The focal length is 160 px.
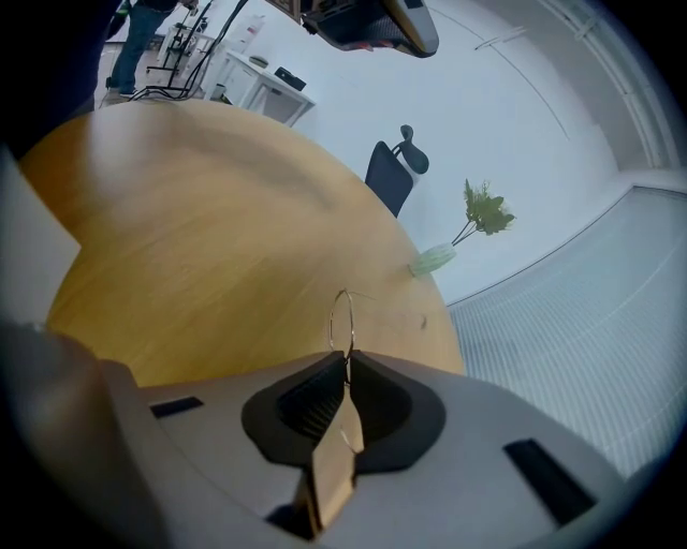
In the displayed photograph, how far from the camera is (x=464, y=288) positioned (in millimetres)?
963

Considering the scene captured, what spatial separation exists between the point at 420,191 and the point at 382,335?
1.107m

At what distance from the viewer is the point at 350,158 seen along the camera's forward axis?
1.114m

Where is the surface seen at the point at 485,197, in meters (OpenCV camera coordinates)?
(0.296, -0.160, 0.265)

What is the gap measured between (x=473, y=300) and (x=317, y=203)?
3.341 ft

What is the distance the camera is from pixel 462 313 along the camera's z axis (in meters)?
0.808

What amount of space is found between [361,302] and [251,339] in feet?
0.471

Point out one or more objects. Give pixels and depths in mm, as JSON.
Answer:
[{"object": "vase", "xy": [435, 258], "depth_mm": 374}]

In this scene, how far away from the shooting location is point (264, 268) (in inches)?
5.52

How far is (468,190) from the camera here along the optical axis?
0.995ft

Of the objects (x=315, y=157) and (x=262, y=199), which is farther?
(x=315, y=157)

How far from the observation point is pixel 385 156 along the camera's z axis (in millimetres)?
712

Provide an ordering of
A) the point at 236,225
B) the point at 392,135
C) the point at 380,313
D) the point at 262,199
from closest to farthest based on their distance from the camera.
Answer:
the point at 236,225 → the point at 262,199 → the point at 380,313 → the point at 392,135

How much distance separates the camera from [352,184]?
17.39 inches

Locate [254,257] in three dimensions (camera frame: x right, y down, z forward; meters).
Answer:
(-0.085, -0.014, 0.138)

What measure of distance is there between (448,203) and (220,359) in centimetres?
125.1

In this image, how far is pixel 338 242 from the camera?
24.6 cm

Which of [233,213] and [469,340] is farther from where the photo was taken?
[469,340]
